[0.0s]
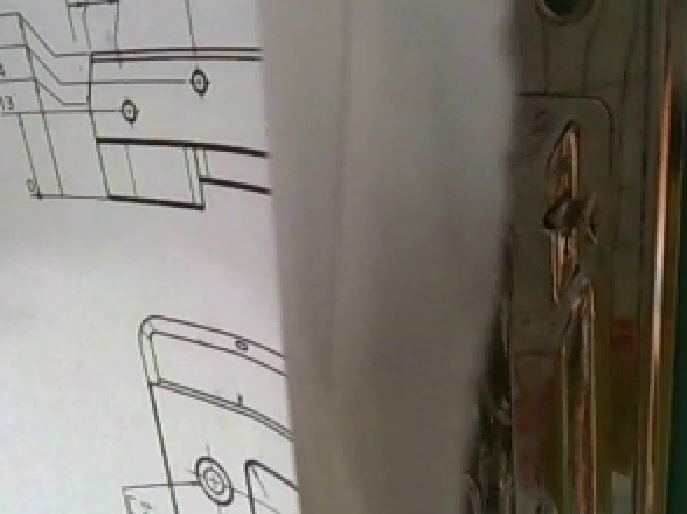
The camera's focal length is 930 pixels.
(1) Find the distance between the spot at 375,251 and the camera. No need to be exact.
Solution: 10 centimeters
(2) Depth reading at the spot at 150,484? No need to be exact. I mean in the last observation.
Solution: 15 centimeters
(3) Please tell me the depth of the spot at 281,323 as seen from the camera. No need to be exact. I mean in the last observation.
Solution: 12 centimeters
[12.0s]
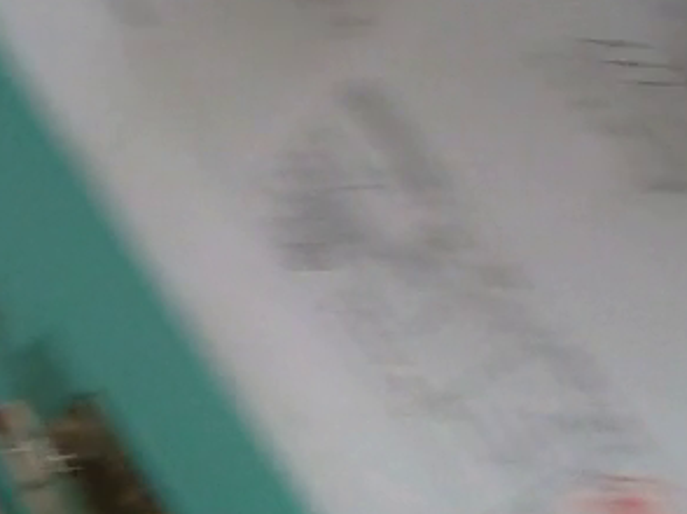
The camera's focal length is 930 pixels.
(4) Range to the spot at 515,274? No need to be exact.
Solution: 15 centimeters
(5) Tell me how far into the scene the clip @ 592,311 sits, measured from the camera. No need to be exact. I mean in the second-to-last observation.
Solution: 9 centimeters
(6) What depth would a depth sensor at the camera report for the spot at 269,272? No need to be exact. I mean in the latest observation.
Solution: 19 centimeters
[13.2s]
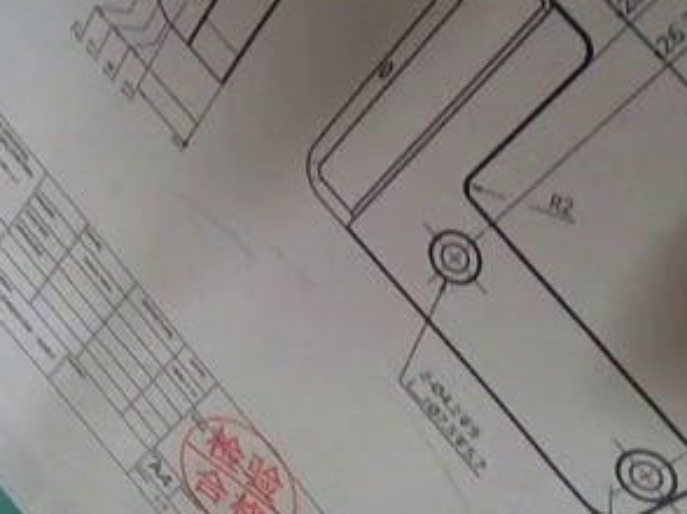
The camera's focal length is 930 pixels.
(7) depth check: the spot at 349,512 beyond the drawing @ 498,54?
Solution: yes
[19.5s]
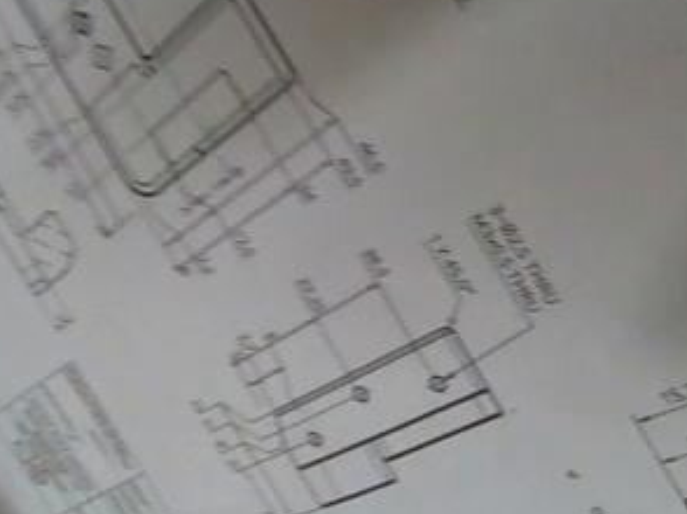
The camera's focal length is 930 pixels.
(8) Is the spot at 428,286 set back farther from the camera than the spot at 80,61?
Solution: no
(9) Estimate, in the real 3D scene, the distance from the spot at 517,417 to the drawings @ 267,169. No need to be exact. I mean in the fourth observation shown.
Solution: 5 centimeters
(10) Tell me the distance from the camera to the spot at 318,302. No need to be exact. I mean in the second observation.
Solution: 18 centimeters
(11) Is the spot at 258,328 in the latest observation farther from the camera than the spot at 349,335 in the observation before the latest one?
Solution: yes
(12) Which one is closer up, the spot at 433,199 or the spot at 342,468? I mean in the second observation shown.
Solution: the spot at 433,199
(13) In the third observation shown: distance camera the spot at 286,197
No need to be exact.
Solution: 13 centimeters
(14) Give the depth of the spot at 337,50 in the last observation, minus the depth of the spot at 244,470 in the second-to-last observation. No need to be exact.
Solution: -3 centimeters
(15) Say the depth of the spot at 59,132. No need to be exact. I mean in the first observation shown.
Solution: 13 centimeters
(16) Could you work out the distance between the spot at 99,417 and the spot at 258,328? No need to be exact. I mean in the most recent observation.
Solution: 5 centimeters
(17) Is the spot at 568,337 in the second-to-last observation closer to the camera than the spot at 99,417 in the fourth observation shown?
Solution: yes
